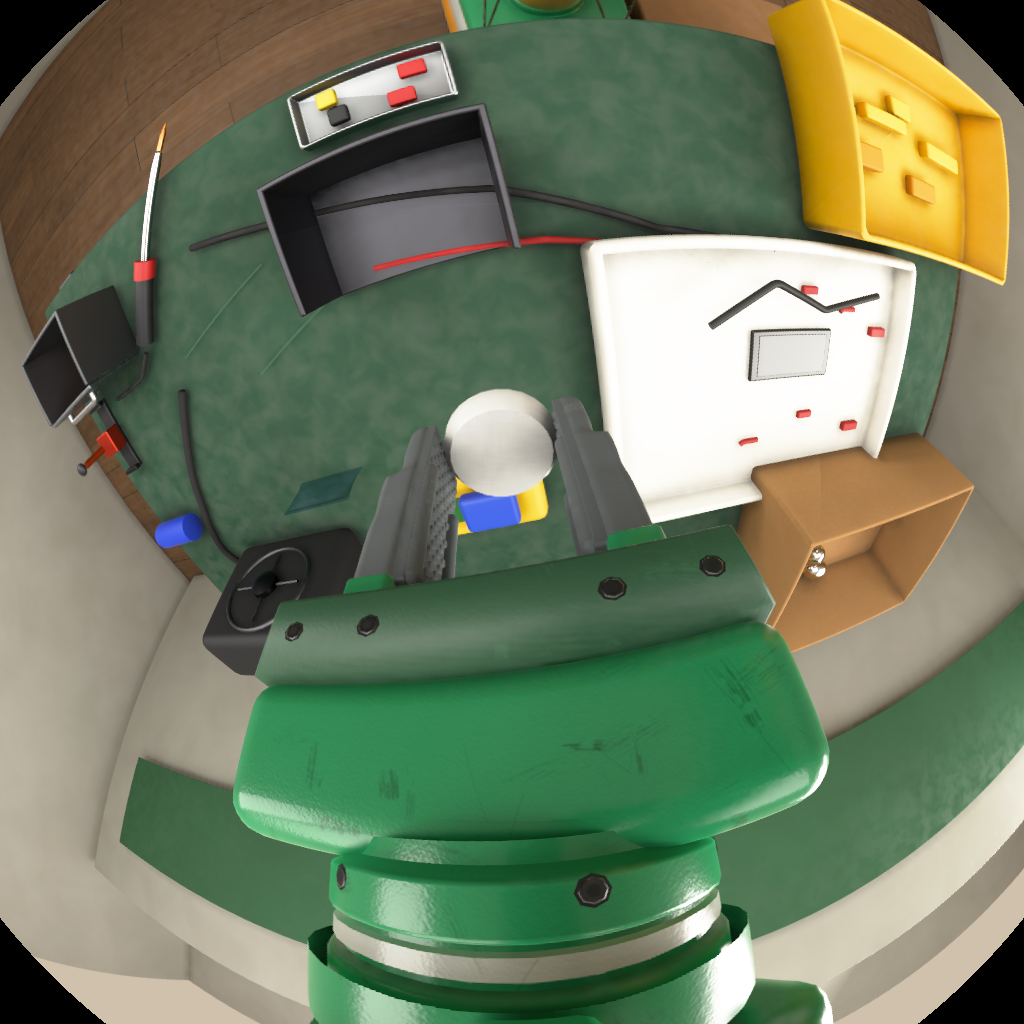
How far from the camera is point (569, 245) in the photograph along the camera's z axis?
418mm

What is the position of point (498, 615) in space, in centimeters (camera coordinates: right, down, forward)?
(-0.2, 1.7, 6.2)

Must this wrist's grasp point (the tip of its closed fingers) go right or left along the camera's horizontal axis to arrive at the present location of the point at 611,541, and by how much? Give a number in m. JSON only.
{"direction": "right", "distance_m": 0.025}

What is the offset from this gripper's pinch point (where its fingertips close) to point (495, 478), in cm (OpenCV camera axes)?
(-0.2, 1.4, -0.1)

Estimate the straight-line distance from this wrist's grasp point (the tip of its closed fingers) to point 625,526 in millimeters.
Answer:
79

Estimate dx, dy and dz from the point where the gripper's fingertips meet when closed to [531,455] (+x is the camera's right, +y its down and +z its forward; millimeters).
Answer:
(11, 6, -7)

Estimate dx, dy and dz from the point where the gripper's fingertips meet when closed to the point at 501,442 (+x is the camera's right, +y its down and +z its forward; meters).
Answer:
(0.000, 0.002, -0.012)

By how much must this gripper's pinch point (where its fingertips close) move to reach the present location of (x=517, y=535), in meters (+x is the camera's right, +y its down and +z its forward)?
(0.014, 0.071, 0.589)

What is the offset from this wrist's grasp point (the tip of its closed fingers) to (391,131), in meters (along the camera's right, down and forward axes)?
(-0.106, -0.321, 0.077)

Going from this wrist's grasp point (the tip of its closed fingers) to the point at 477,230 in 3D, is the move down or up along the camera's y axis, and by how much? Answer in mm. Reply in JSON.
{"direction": "up", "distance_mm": 317}

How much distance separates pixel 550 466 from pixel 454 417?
1.59 inches

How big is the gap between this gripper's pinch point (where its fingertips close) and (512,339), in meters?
0.408

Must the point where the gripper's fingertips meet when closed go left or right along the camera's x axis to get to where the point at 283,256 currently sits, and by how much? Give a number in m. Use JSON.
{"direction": "left", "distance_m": 0.229}

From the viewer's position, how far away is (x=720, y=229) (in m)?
0.390

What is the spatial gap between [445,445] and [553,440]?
0.131 feet

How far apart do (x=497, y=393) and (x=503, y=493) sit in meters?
0.040

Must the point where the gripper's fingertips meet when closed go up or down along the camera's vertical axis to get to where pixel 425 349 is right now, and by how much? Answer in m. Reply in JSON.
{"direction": "up", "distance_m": 0.197}

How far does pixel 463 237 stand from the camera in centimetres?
40.1

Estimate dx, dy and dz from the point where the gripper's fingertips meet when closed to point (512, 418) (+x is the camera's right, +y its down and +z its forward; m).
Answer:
(0.004, -0.005, -0.017)

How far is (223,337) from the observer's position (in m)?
0.447
